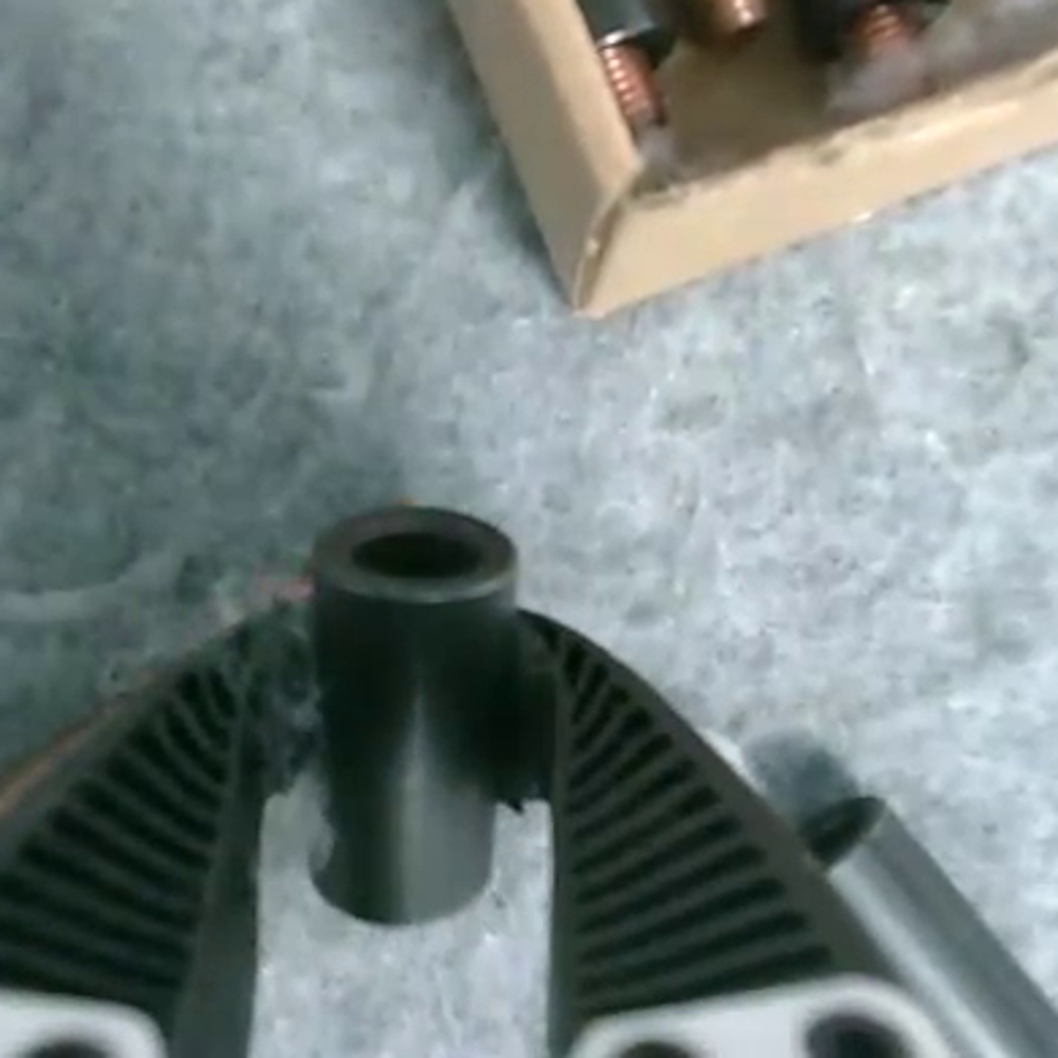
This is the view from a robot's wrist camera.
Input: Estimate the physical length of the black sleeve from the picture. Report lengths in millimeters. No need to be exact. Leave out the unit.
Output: 39
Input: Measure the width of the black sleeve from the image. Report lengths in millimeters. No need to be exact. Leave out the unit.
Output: 21
